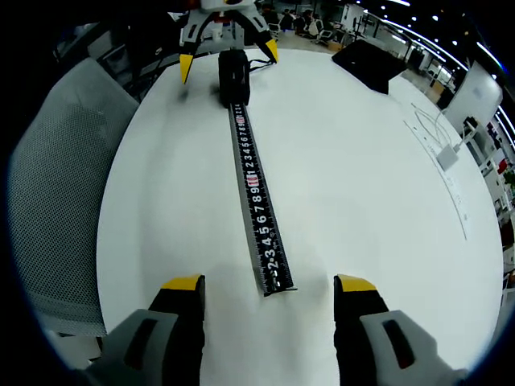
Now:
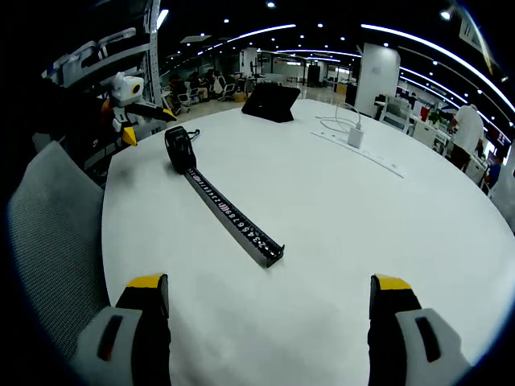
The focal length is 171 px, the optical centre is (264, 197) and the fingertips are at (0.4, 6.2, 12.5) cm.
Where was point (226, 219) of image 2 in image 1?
[246, 201]
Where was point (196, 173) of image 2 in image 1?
[243, 112]
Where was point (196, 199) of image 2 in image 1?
[227, 149]
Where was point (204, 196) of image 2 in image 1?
[236, 151]
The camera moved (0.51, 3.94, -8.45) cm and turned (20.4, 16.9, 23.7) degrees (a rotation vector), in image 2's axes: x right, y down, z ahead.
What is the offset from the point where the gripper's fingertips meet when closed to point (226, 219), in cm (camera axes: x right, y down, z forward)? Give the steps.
In image 1: (246, 201)
Lens distortion: small
Without the rotation = (246, 201) rotated by (-20.4, -16.9, -23.7) degrees = (207, 287)
Parallax in y = 287 − 219 = 68 px
Pixels from centre = 287 − 197 = 90 px
Depth = (focal length × move down − pixels from centre × move ahead) / parallax = (171 × 3.94 − 90 × (-8.45)) / 68 = (673.74 − (-760.5)) / 68 = 1434.24 / 68 = 21.1 cm
Right of the camera = (x − centre x) × depth / focal length = (226 − 264) × 21.1 / 171 = -4.7 cm
Down from the camera = (y − centre y) × depth / focal length = (219 − 197) × 21.1 / 171 = 2.7 cm
Offset = (right, down, depth) − fingertips = (-4.7, 2.7, 21.1) − (0.4, 6.2, 12.5) = (-5.1, -3.5, 8.6) cm
Between the fingers? no
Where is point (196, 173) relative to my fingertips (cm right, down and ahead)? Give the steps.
In image 1: (243, 112)
Lens distortion: too large to triangulate
Depth ≈ 30.1 cm
Right of the camera ≈ -12.6 cm
Down from the camera ≈ -4.5 cm
Offset = (right, down, depth) − fingertips = (-12.6, -4.5, 30.1) − (0.4, 6.2, 12.5) = (-13.0, -10.7, 17.6) cm
Between the fingers? no
